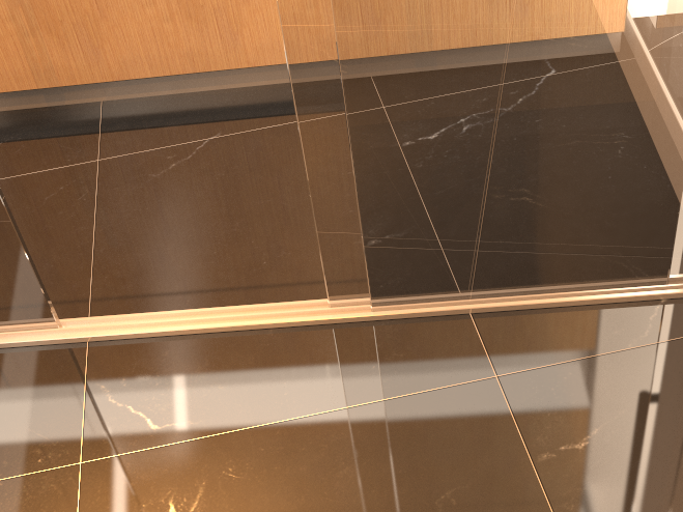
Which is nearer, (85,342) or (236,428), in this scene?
(236,428)

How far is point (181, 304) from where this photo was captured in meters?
2.52

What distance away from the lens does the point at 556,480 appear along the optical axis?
6.35 feet

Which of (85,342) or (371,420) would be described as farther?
(85,342)

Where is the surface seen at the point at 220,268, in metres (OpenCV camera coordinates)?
(-0.35, 0.04, 2.62)

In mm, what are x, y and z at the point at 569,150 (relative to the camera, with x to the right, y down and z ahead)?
(508, -233, 2061)

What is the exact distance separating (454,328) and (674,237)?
1.87ft

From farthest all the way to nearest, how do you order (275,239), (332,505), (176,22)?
(176,22) → (275,239) → (332,505)

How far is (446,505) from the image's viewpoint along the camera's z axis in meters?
1.92

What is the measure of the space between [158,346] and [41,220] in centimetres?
78

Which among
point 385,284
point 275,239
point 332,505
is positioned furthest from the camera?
point 275,239

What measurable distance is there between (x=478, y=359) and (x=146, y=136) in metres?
1.58

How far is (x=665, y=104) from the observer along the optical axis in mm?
1983

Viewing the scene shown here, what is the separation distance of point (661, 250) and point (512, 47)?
0.68 m

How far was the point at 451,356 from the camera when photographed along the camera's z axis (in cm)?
225

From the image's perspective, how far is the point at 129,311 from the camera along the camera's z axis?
2.53m

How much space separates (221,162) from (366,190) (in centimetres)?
104

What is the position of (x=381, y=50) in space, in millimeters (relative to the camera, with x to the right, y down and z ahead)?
(83, -423, 1915)

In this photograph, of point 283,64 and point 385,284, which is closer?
point 385,284

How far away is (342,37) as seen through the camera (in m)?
1.90

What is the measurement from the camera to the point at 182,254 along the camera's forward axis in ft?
8.85

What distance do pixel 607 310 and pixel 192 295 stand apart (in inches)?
43.7

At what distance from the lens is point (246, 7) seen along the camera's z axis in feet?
10.4
